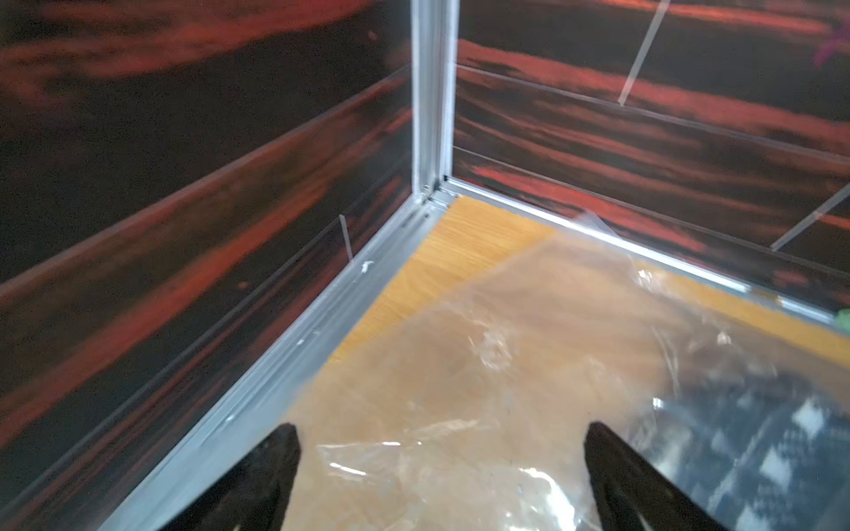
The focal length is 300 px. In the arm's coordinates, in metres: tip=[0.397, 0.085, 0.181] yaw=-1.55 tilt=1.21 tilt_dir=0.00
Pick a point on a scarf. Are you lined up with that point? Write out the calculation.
Scarf: at (758, 450)
Spot straight below the gripper: (418, 506)
Error right in the image ~ 0.289 m
Error up in the image ~ 0.036 m
Image right, in the arm's axes = (cos(yaw), sin(yaw)) = (cos(-1.55), sin(-1.55)) = (0.021, -1.000)
Image up, in the arm's axes = (-sin(yaw), cos(yaw)) = (1.000, 0.021)
Move = error right * image right + error up * image up = 0.289 * (0.021, -1.000) + 0.036 * (1.000, 0.021) = (0.042, -0.288) m
Target = tip + move = (0.397, 0.085) + (0.042, -0.288) = (0.439, -0.203) m
Distance to move = sqrt(0.042**2 + (-0.288)**2) = 0.291 m
Lined up (within 0.02 m)? 0.291 >= 0.02, so no
